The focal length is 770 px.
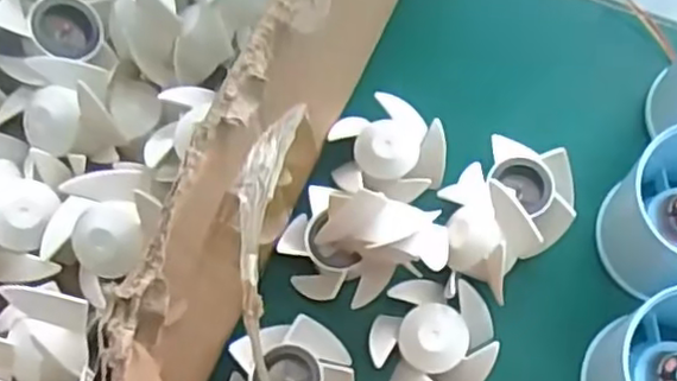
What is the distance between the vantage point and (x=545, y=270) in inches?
11.35

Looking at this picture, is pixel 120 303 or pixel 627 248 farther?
pixel 627 248

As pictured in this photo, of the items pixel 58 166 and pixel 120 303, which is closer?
pixel 120 303

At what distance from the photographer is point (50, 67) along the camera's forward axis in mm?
283

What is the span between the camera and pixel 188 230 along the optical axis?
0.626 feet

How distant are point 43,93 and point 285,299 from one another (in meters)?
0.112

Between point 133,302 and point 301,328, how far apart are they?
105 millimetres

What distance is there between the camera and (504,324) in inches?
11.09

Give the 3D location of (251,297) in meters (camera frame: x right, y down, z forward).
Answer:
(-0.023, 0.029, 0.209)

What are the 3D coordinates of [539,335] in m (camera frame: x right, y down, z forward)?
(0.074, 0.054, 0.279)

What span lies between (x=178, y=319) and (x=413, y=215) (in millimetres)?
87

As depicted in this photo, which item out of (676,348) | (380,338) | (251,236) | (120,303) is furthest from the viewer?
(380,338)

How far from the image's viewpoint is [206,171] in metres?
0.187

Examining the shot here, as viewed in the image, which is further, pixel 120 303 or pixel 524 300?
pixel 524 300

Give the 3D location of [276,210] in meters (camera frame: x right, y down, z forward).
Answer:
(-0.022, 0.007, 0.278)

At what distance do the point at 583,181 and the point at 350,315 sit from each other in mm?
106

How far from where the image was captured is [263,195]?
21.4 centimetres

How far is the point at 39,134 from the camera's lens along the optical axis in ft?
0.927

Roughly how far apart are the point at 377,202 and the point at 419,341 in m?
0.051

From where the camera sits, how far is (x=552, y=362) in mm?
275

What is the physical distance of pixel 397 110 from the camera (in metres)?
0.302

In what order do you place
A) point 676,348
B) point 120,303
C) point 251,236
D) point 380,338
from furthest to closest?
point 380,338
point 676,348
point 251,236
point 120,303
